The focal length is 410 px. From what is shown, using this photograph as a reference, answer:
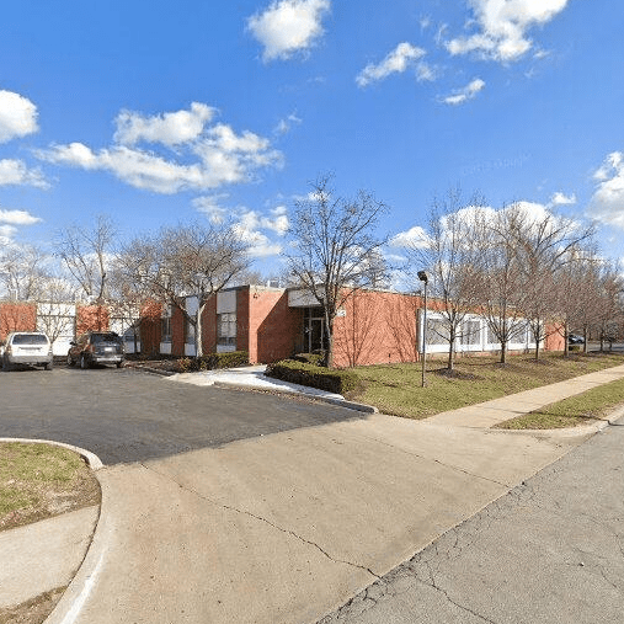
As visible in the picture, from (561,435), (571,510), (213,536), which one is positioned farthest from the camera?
(561,435)

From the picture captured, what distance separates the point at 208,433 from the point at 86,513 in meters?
3.38

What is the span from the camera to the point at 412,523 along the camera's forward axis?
4274 millimetres

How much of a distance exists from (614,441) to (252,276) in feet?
139

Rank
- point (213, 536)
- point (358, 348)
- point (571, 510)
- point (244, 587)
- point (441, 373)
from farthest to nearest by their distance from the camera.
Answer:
1. point (358, 348)
2. point (441, 373)
3. point (571, 510)
4. point (213, 536)
5. point (244, 587)

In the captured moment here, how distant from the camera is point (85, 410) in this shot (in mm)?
9167

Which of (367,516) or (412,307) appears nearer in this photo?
(367,516)

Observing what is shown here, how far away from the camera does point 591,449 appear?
7.35m

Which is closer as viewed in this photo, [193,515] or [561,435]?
[193,515]

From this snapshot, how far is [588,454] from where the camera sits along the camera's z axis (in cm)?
703

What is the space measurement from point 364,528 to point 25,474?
422 centimetres

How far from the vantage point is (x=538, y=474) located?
19.7 feet

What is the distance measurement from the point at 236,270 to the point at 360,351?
25.4 feet

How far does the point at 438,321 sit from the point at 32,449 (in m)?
22.3

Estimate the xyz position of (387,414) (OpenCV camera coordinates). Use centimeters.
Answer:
(178, 248, 976)

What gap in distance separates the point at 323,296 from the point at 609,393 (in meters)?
10.9

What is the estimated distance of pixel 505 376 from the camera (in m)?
17.6

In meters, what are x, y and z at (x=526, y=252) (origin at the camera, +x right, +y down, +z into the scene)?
(14.92, -4.03, 29.54)

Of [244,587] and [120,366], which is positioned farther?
[120,366]

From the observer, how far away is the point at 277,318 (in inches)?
826

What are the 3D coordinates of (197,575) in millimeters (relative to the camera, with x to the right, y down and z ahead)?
(-943, 2165, 3192)

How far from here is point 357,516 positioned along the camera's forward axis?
173 inches

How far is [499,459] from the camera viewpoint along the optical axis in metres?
6.58
